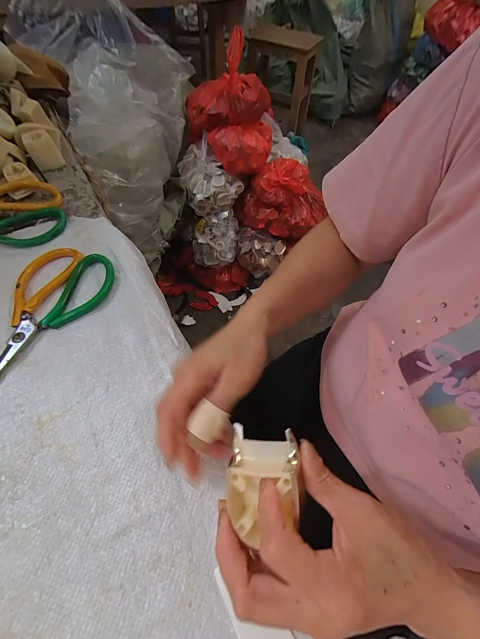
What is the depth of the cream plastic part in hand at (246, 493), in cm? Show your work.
Edge pixels: (256, 440), (256, 551)
Physical span ~ 7.4 cm
Span in pixels = 551 - 440 = 111 px
Focal length ~ 280 px
Distance from the camera = focal length * physical span / span in pixels = 280 * 7.4 / 111 = 18.7 cm
